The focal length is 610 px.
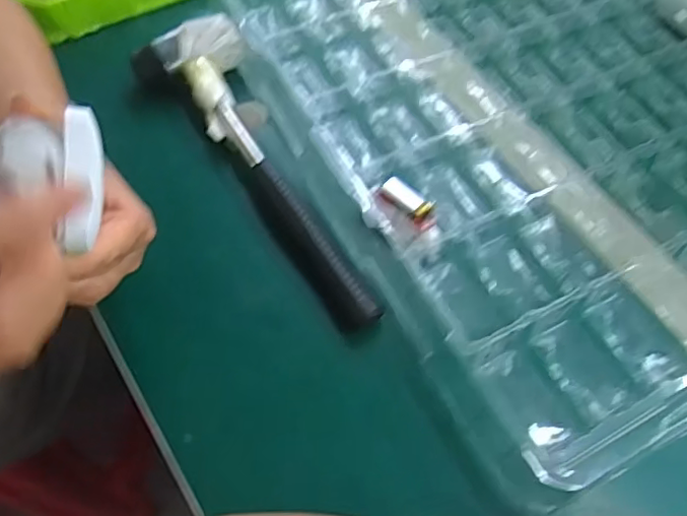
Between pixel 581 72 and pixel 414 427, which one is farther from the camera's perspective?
pixel 581 72

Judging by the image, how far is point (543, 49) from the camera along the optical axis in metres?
0.497

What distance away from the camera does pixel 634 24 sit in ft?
1.727

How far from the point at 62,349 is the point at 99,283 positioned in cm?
25.6

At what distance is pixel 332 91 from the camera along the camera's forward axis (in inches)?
18.02

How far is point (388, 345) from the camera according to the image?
1.234ft

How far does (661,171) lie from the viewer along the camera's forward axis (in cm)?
44.4

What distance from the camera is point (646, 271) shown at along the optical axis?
39.2 cm

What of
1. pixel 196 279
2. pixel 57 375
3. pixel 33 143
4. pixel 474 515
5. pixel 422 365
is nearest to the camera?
pixel 33 143

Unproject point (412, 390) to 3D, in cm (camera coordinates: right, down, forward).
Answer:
(4.1, 7.9, 36.5)

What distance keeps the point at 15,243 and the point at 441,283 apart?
0.263 m

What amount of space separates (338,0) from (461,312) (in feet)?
0.921

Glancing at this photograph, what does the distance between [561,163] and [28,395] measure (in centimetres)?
45.5

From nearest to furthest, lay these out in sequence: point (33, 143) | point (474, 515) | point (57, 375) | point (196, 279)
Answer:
point (33, 143)
point (474, 515)
point (196, 279)
point (57, 375)

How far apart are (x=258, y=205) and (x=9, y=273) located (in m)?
0.237

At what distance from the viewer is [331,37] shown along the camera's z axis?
1.608 feet

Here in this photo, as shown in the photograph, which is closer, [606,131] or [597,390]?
[597,390]

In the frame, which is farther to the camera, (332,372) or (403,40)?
(403,40)

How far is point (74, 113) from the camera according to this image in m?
0.275

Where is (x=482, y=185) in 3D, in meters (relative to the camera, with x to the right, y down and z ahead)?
(0.097, -0.050, 0.423)

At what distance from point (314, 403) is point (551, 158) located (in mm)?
247

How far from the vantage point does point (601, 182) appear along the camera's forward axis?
0.426m

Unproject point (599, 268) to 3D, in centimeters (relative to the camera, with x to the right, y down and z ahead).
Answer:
(17.3, 0.7, 40.8)
